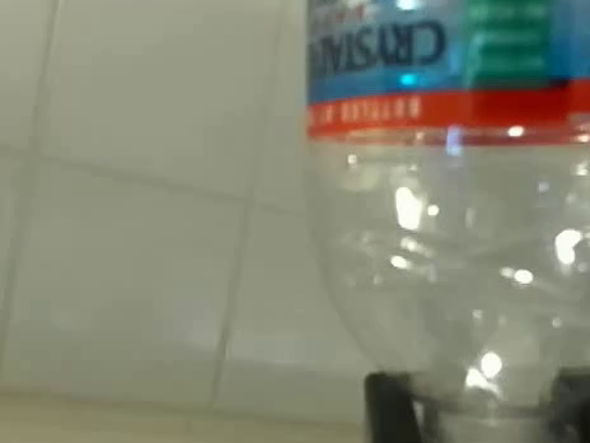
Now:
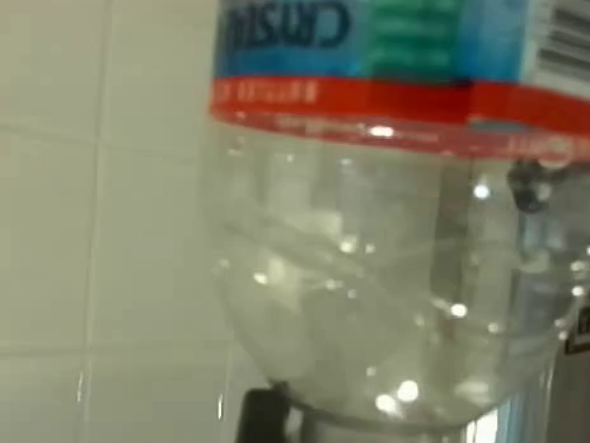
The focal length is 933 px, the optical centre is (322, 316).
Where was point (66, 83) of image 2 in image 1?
out of view
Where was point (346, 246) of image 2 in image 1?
moved
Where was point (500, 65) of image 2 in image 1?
moved
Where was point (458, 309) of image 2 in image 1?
moved
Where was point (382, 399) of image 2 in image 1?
moved
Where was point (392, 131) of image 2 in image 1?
moved
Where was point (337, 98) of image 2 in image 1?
moved
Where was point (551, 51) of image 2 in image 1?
moved
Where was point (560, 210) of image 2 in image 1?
moved
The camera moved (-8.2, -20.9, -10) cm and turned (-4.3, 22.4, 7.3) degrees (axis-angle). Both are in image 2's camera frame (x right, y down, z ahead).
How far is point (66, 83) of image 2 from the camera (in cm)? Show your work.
In image 1: out of view, so can't triangulate
Estimated depth ≈ 48.0 cm
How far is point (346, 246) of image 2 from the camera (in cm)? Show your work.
In image 1: it moved, so can't triangulate
Estimated depth ≈ 14.9 cm
